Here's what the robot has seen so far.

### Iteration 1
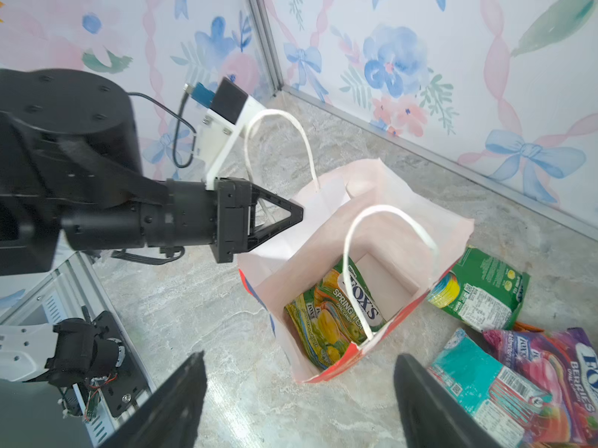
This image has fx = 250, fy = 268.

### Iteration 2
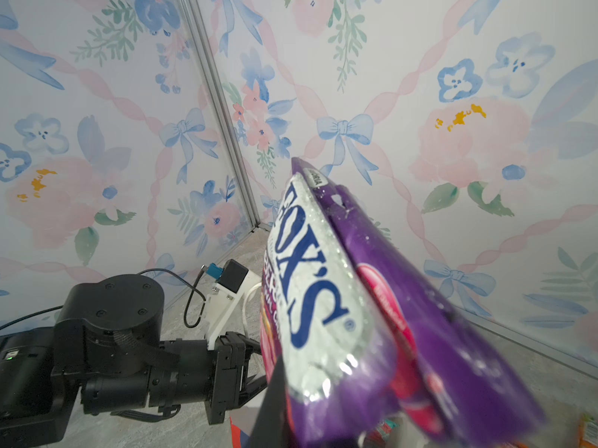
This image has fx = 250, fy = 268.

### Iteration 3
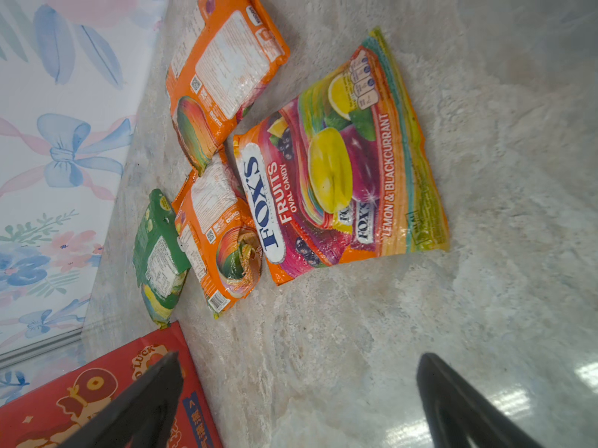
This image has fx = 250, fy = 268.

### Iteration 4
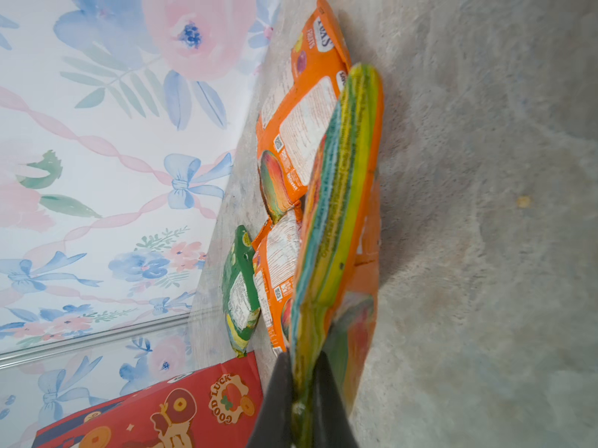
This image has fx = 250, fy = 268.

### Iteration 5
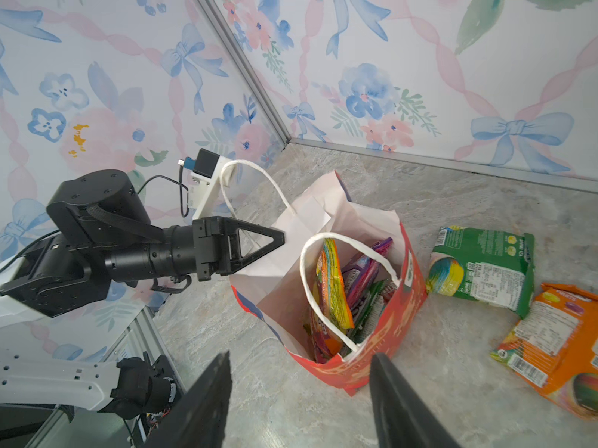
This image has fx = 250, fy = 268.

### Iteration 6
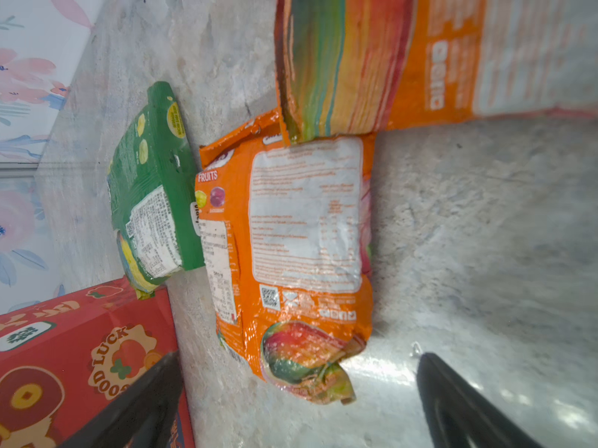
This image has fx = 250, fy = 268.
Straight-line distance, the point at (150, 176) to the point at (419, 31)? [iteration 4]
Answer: Measured in 3D, the distance from the point at (150, 176) to the point at (419, 31) is 0.468 meters.
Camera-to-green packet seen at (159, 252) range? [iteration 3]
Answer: In camera coordinates, the green packet seen at (159, 252) has a depth of 0.331 meters.
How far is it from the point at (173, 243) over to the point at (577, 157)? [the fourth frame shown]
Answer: Between the point at (173, 243) and the point at (577, 157), the distance is 0.691 meters.
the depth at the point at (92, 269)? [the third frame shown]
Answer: In camera coordinates, the point at (92, 269) has a depth of 0.664 meters.
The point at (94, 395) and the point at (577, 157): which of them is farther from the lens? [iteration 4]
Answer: Comparing how far the point at (94, 395) and the point at (577, 157) are from the camera, the farther is the point at (94, 395).
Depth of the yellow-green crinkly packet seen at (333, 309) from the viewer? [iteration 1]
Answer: Looking through the camera, the yellow-green crinkly packet seen at (333, 309) is about 0.428 meters away.
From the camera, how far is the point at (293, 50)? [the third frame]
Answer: In camera coordinates, the point at (293, 50) has a depth of 0.214 meters.
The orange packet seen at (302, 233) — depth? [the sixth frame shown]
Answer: The camera is separated from the orange packet seen at (302, 233) by 0.112 meters.
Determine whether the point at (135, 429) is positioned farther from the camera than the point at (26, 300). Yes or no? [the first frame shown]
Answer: No.
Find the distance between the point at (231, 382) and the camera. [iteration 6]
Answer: Looking through the camera, the point at (231, 382) is about 0.228 meters away.
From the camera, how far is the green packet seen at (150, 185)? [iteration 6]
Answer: The range from the camera to the green packet seen at (150, 185) is 0.192 meters.
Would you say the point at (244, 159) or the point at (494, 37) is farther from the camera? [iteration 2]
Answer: Of the pair the point at (244, 159) and the point at (494, 37), the one farther out is the point at (244, 159).
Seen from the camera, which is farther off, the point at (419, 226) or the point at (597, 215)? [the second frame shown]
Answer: Of the point at (419, 226) and the point at (597, 215), the one with the larger depth is the point at (419, 226).
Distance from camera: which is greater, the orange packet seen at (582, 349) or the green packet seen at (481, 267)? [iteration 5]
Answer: Looking at the orange packet seen at (582, 349) and the green packet seen at (481, 267), the one further back is the green packet.
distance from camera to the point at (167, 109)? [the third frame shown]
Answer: Looking through the camera, the point at (167, 109) is about 0.348 meters away.
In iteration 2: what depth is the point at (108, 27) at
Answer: The camera is separated from the point at (108, 27) by 0.524 meters.
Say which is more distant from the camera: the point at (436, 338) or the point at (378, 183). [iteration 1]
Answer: Seen from the camera, of the point at (436, 338) and the point at (378, 183) the further one is the point at (436, 338).
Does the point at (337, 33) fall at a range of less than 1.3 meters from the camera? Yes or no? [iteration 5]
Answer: Yes.
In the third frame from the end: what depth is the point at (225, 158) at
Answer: The distance from the camera to the point at (225, 158) is 0.489 meters.
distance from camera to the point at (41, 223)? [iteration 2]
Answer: The estimated depth of the point at (41, 223) from the camera is 0.518 meters.
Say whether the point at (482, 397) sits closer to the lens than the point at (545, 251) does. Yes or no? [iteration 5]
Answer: Yes.
